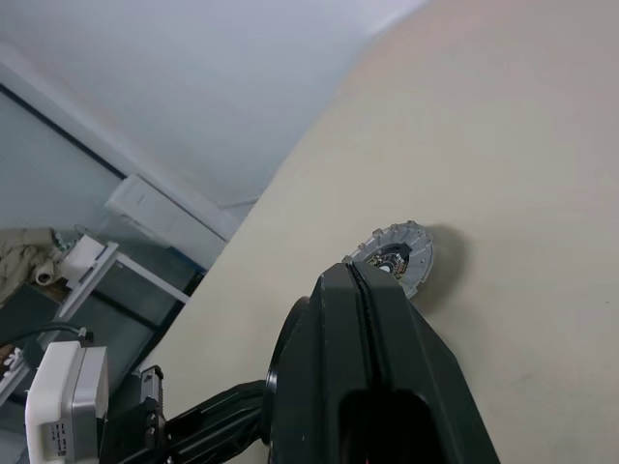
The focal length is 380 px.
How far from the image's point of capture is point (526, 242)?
0.237 meters

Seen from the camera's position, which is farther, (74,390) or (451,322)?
(451,322)

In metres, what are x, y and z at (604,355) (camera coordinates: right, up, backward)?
(0.137, -0.056, -0.173)

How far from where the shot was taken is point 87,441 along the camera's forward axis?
17.2 cm

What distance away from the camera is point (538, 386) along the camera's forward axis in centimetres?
18.5

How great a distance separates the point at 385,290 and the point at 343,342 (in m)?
0.016

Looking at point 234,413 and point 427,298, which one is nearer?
point 234,413

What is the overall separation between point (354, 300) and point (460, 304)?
0.649 ft

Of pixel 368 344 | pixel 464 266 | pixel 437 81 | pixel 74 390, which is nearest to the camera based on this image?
pixel 368 344

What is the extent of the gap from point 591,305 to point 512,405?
6.3cm

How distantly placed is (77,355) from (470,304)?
0.224m

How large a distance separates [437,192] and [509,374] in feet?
0.561

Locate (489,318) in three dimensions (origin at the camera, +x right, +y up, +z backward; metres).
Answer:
(0.109, -0.050, -0.225)

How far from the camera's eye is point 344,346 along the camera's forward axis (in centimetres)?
6.4

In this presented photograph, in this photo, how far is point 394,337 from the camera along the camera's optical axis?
6.5 centimetres

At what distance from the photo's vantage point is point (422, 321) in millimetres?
72

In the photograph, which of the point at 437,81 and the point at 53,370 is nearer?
the point at 53,370

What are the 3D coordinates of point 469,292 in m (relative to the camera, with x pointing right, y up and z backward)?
(0.107, -0.038, -0.247)

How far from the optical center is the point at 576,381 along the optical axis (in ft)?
0.572

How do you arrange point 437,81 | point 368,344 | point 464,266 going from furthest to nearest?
point 437,81, point 464,266, point 368,344

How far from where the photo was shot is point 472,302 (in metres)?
0.241

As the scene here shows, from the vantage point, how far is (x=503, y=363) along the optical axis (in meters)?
0.204

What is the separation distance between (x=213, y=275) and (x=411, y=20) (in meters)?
0.576
